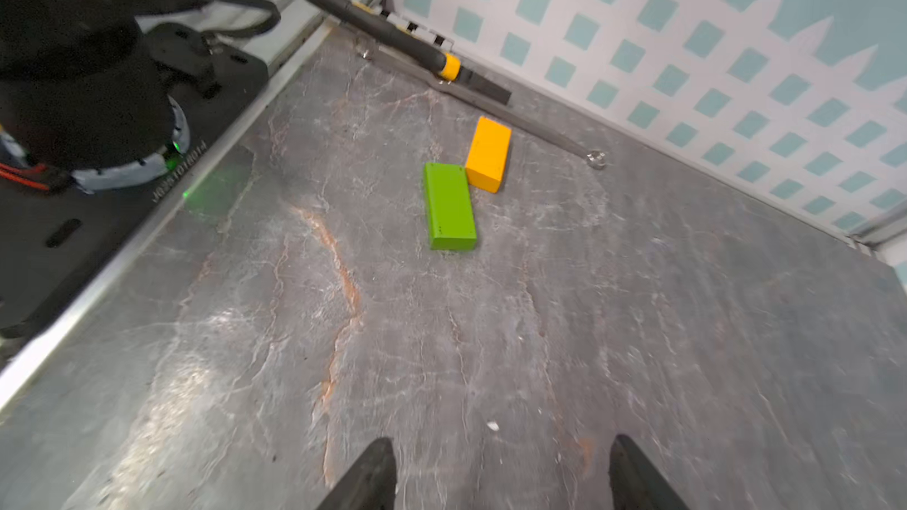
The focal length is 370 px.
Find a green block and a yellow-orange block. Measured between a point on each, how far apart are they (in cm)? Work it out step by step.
Green block: pixel (451, 224), depth ≈ 25.2 cm
Yellow-orange block: pixel (488, 154), depth ≈ 29.7 cm
Difference across the image ≈ 5.9 cm
Depth difference = 29.7 − 25.2 = 4.5 cm
Total distance = √(difference across the image² + depth difference²) = √(5.9² + 4.5²) = 7.4 cm
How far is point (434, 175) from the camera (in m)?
0.267
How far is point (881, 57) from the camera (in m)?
0.386
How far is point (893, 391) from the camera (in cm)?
35.9
